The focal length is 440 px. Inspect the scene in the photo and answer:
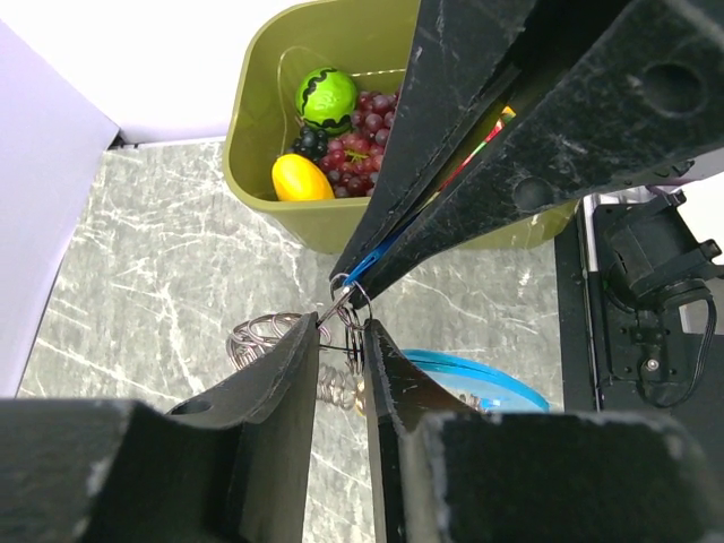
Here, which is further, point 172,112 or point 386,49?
point 172,112

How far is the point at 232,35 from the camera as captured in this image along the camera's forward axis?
0.571 m

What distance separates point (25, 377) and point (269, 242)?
1.294 ft

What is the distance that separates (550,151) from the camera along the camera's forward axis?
7.4 cm

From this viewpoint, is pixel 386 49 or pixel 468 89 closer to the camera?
pixel 468 89

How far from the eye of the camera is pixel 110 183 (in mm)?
713

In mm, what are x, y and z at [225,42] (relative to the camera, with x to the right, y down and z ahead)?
(-178, -307, 581)

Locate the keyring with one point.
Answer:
[266,335]

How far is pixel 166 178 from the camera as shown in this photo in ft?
2.265

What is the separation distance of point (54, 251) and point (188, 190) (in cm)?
22.7

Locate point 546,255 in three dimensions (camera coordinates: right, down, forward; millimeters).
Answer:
(217, -22, 515)

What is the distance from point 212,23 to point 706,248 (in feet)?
1.917

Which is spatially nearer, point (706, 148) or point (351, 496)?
point (706, 148)

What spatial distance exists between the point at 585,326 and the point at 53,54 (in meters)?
0.783

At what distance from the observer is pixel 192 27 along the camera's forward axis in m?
0.565

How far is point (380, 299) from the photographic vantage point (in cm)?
54.0

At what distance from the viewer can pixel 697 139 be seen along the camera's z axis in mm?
56

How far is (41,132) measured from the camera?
63.4 centimetres
